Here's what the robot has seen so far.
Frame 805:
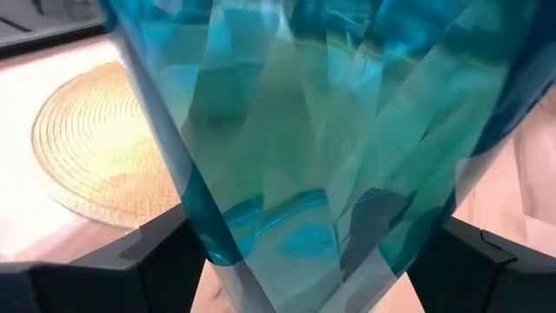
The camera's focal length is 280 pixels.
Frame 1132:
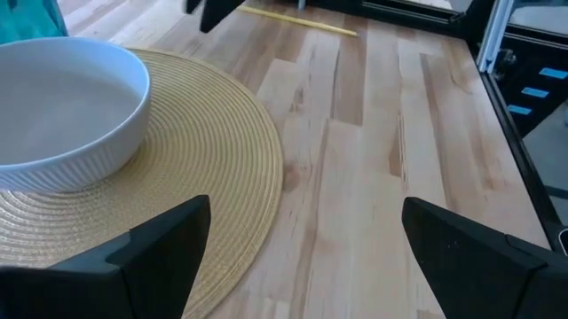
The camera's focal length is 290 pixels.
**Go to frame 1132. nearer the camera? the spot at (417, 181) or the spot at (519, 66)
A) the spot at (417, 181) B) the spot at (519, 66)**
A)

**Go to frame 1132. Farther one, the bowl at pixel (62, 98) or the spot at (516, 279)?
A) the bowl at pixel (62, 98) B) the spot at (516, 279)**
A)

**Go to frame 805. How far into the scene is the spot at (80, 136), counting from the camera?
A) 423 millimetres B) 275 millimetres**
B)

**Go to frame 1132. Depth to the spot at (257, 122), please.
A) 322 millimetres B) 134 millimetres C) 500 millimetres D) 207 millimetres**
A)

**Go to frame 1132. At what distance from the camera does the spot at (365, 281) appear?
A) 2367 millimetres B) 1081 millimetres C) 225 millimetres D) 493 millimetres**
C)

